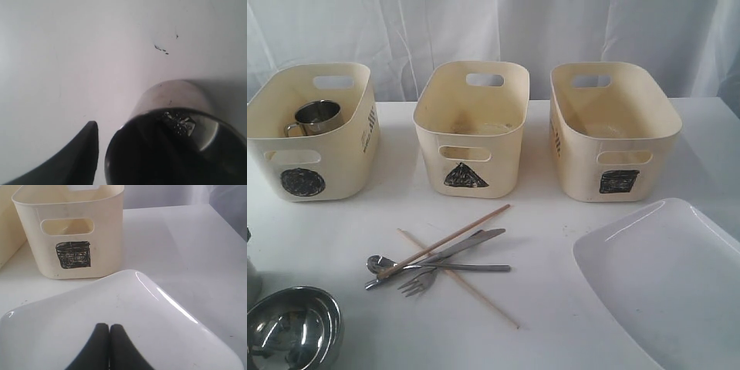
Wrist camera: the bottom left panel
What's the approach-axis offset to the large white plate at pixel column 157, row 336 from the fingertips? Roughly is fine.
roughly 0.16 meters
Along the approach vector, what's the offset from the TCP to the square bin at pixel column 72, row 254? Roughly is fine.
roughly 0.27 meters
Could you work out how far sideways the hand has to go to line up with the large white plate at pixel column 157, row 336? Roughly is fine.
0.07 meters right
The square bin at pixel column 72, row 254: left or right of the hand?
left
